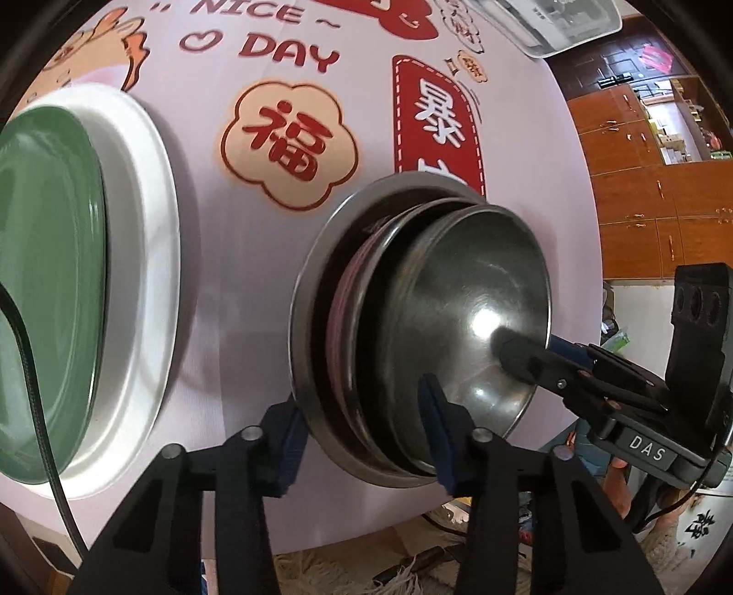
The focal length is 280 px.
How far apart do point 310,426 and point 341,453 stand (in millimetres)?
18

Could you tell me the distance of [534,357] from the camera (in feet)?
0.413

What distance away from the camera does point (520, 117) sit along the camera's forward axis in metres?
0.265

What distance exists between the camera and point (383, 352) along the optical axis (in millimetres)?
86

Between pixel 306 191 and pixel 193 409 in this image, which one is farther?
pixel 306 191

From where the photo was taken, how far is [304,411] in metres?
0.092

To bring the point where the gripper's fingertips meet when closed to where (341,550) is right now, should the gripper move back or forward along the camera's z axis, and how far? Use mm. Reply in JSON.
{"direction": "forward", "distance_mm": 22}

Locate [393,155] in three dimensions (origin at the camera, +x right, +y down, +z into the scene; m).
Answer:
(0.019, -0.103, 0.167)

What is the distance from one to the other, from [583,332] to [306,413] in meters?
0.459

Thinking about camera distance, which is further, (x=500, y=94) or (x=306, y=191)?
(x=500, y=94)

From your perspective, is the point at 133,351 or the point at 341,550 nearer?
the point at 133,351

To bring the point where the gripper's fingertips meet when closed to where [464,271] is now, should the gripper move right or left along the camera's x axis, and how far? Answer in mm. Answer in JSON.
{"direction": "right", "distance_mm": 46}

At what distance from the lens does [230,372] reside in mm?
124

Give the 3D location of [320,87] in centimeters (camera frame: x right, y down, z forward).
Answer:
(-2.9, -14.5, 14.0)

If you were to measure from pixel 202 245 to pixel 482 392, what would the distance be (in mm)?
162

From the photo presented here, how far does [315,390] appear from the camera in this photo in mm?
93

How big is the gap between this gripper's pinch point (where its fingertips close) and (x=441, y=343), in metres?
0.042

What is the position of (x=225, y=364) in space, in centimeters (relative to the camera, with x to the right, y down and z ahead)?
(-6.7, 2.6, 12.3)

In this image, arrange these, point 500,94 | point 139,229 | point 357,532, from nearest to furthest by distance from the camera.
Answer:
point 139,229 → point 357,532 → point 500,94

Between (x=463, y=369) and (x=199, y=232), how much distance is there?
0.490ft

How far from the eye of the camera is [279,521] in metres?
0.134

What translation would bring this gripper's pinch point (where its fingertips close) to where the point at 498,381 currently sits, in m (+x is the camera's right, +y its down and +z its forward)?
(0.075, 0.005, 0.011)

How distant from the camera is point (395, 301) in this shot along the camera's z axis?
0.279ft

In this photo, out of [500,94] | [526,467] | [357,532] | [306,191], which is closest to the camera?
[526,467]

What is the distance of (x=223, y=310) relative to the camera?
12.3cm

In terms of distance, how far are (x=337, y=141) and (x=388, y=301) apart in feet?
0.393

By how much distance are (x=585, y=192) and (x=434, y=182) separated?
51.3cm
